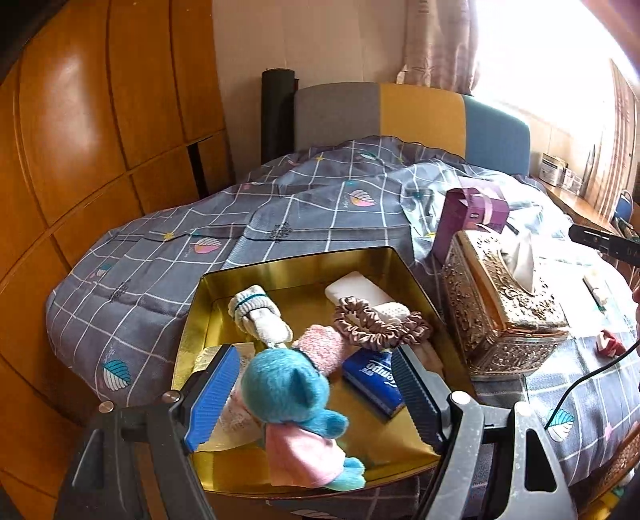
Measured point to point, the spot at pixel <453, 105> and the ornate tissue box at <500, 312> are 104.6 cm apart.
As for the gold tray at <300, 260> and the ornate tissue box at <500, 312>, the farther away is the gold tray.
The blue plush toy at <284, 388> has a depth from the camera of 14.9 cm.
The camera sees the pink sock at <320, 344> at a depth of 23.9 cm.
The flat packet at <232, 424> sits 18.5 cm from the camera.
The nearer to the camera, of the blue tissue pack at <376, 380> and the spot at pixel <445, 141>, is the blue tissue pack at <376, 380>.
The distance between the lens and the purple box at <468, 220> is 30.2 cm.
